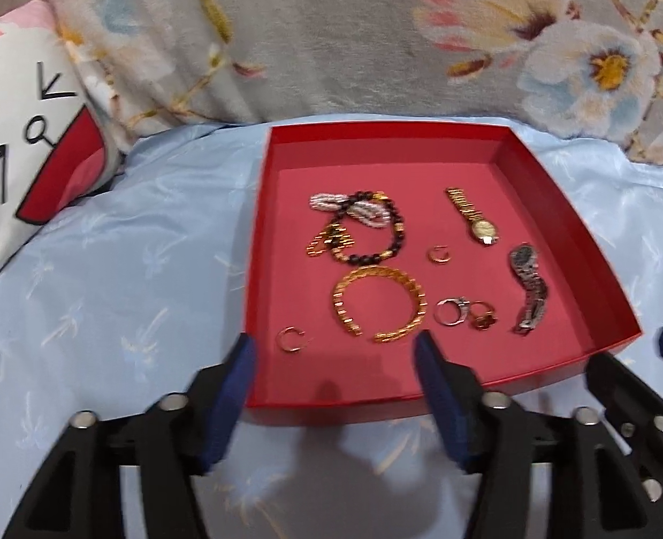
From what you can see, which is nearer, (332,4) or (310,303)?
(310,303)

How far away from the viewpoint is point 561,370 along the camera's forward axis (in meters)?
0.144

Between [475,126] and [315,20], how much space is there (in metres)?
0.203

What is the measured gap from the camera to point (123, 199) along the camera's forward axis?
297 mm

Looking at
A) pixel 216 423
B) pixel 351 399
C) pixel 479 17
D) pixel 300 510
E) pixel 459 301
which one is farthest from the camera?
pixel 479 17

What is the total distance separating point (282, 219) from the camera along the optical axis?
268 millimetres

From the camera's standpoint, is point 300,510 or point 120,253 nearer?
point 300,510

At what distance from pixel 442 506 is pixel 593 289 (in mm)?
184

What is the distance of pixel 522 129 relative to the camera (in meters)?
0.346

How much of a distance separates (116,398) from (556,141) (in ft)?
1.757

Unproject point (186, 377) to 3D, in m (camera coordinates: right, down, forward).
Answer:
(-0.091, 0.069, 0.186)

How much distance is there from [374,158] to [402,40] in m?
0.145

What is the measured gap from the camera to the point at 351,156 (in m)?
0.305

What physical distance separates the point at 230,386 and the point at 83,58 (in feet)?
1.755

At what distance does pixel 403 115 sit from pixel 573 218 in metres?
0.230

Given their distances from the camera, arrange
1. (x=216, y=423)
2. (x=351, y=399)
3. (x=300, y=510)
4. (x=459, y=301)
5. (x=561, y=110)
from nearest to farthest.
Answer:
(x=216, y=423), (x=300, y=510), (x=351, y=399), (x=459, y=301), (x=561, y=110)

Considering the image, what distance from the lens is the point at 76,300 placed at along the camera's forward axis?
0.721 feet

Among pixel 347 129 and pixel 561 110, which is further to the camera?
pixel 561 110

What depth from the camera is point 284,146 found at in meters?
0.292

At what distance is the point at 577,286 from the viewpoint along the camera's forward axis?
0.208 meters

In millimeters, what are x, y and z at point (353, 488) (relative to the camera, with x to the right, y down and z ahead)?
(11, 114, 143)

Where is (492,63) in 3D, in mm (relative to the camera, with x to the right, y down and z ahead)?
(186, -233, 291)

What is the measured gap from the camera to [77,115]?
30.6cm
